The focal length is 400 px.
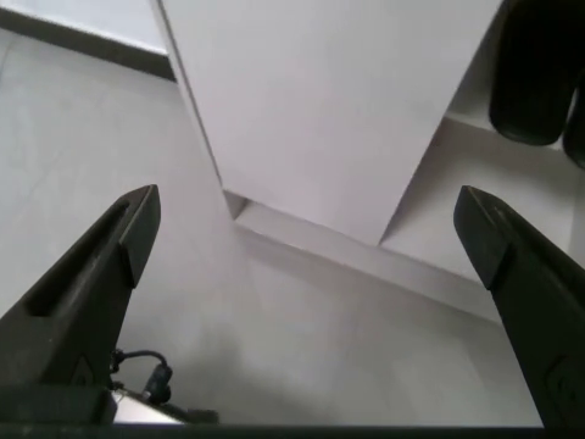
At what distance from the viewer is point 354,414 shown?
2.002ft

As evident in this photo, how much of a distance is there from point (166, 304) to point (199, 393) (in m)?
0.159

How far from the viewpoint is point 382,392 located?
62.3 cm

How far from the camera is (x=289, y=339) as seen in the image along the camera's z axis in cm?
66.3

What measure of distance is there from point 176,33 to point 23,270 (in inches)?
25.18

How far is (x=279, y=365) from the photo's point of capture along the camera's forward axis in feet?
2.117

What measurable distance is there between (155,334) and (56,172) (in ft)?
1.387

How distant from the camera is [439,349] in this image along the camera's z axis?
2.128ft

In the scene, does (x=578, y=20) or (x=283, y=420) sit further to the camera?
(x=283, y=420)

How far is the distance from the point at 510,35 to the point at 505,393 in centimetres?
50.8

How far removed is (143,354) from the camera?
0.653 metres

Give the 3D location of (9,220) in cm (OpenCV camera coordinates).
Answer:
(-56.4, 0.1, 77.7)

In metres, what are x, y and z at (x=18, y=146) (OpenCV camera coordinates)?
(-0.601, -0.160, 0.859)

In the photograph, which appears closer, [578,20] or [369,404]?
[578,20]

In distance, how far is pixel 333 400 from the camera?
2.036 feet

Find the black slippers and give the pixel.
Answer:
(541, 68)

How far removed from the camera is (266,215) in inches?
29.13

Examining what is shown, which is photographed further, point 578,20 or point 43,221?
point 43,221
